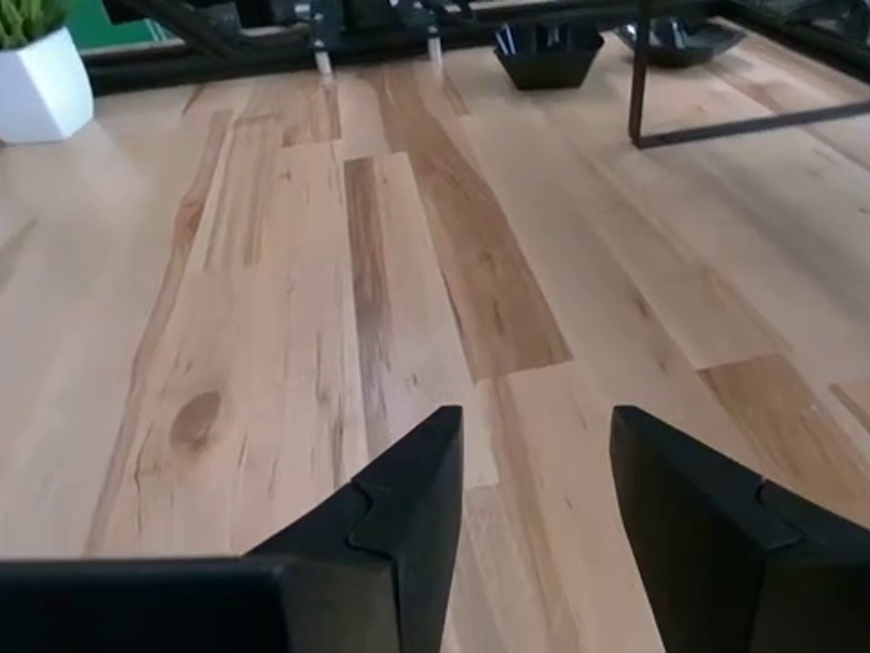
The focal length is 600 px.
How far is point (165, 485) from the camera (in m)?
0.211
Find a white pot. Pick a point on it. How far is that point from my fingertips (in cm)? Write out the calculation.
Where the fingertips would meet: pixel (553, 436), depth ~ 10.9 cm
White pot: pixel (20, 87), depth ~ 42.5 cm
Forward = object depth - fingertip depth = 42.5 - 10.9 = 31.6 cm
Right of the fingertips ~ -35.4 cm
Down from the fingertips ~ -19.7 cm
Total distance = sqrt(forward**2 + right**2 + down**2) = sqrt(31.6**2 + (-35.4)**2 + (-19.7)**2) = 51.4 cm
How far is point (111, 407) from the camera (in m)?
0.242
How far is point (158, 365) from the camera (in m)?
0.260
